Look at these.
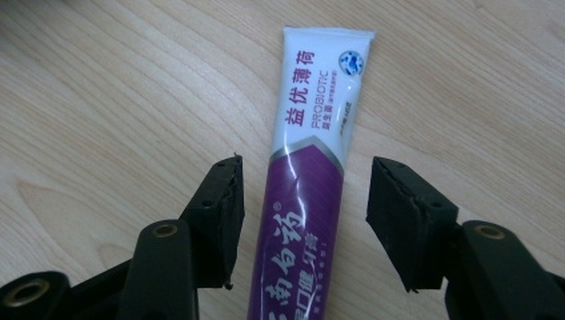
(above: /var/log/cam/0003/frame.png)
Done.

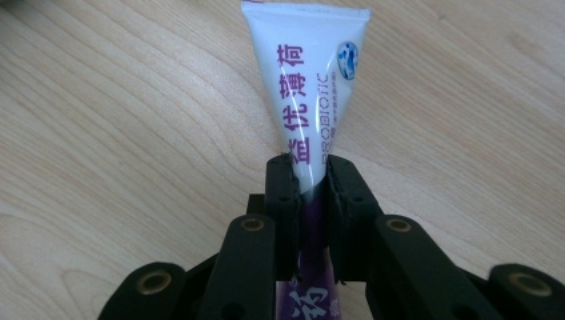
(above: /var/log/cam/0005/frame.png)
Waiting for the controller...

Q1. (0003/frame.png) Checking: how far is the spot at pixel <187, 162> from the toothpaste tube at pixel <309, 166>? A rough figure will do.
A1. It comes to 65 millimetres.

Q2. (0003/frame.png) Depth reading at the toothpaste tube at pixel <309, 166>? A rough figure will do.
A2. 124 millimetres or so.

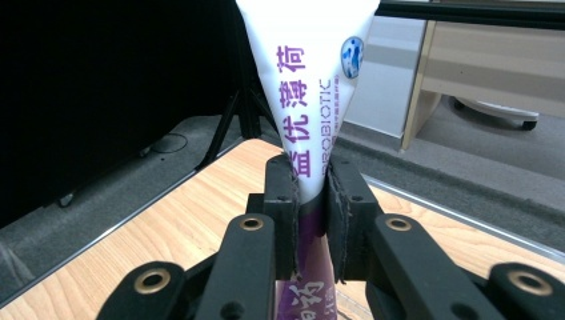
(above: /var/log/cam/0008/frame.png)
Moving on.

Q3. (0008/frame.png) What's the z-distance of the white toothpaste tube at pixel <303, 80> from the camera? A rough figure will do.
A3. That's 80 millimetres.

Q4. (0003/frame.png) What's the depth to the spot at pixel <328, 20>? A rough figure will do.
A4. Looks like 155 millimetres.

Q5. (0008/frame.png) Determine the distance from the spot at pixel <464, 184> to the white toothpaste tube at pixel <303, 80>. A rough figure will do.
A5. Approximately 1374 millimetres.

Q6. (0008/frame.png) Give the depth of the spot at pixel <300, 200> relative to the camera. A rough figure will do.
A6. It's 94 millimetres away.

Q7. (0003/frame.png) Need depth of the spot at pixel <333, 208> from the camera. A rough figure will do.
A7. Looks like 125 millimetres.

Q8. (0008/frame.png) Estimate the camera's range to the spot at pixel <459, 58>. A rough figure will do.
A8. Around 1087 millimetres.

